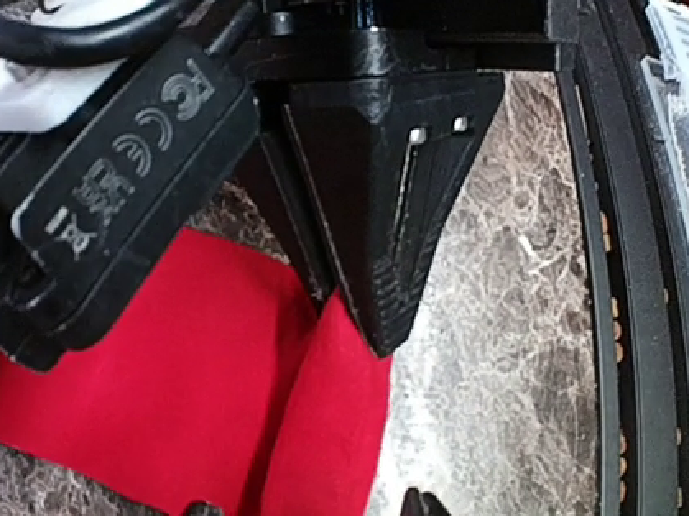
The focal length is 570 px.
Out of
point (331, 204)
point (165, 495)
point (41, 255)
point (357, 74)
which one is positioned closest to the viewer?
point (41, 255)

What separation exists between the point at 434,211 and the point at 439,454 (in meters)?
0.075

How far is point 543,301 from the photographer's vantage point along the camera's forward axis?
0.191 m

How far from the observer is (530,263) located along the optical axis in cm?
19.6

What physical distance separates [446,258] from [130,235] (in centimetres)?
13.6

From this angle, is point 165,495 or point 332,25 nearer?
point 332,25

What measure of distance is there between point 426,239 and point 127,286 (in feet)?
0.300

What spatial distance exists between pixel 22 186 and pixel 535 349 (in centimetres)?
16.8

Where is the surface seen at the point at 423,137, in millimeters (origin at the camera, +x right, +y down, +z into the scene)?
(17, -25, 115)

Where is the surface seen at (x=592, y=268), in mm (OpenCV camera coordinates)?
(94, 5, 201)

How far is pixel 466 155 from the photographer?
0.141m

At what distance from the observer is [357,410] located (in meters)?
0.139

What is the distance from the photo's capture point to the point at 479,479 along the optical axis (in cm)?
16.3

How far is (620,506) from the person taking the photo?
0.170 meters

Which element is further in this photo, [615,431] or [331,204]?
[615,431]

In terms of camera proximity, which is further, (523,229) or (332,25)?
(523,229)

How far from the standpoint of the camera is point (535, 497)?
0.539 ft

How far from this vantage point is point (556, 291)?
0.194m

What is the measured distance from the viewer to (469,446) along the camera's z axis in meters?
0.166

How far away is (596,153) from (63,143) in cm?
22.3

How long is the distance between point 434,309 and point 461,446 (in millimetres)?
44

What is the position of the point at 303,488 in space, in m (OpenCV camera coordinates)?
(-0.009, 0.057, 0.131)

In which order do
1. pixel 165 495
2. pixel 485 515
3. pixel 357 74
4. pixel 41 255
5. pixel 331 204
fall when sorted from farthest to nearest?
pixel 485 515 → pixel 165 495 → pixel 331 204 → pixel 357 74 → pixel 41 255
